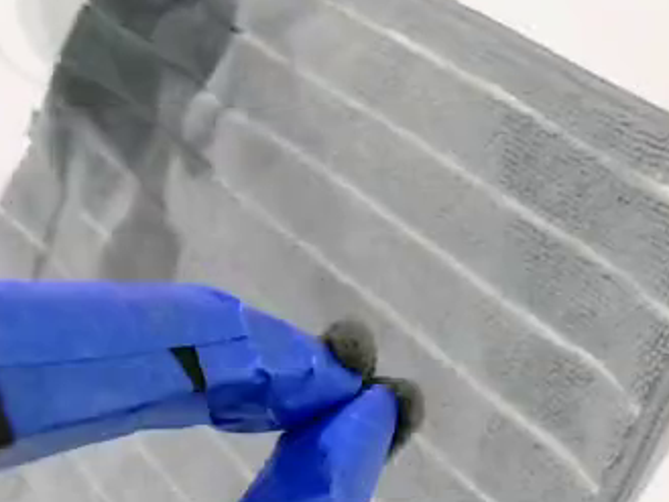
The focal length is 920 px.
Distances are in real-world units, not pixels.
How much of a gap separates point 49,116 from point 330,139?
16.3cm

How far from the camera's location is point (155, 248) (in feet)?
1.171

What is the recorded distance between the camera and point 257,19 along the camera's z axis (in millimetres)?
338

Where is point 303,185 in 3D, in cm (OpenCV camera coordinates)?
(-1.0, -2.2, 31.0)

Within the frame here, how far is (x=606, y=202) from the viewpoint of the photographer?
0.778ft

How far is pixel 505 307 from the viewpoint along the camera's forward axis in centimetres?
25.5

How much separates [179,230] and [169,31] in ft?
0.260

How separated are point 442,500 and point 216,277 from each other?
0.119 m

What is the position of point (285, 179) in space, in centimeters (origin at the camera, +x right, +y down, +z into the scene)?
(-1.6, -2.4, 31.6)

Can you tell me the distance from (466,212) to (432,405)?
0.058 metres

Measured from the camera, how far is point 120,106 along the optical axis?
382mm

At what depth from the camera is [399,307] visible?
0.915 feet

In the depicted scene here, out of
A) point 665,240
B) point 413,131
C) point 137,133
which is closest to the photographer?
point 665,240

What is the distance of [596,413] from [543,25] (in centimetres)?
11.0

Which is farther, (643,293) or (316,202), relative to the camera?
(316,202)

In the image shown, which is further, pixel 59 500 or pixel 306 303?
pixel 59 500

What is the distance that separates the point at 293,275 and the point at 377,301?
37 millimetres

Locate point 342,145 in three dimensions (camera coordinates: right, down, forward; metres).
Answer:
(0.003, -0.034, 0.302)

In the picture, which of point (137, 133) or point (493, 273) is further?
point (137, 133)

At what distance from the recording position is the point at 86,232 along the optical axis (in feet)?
1.270

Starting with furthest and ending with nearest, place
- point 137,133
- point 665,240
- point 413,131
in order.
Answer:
point 137,133, point 413,131, point 665,240

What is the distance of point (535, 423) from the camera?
0.246m

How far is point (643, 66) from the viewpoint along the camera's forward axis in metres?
0.236
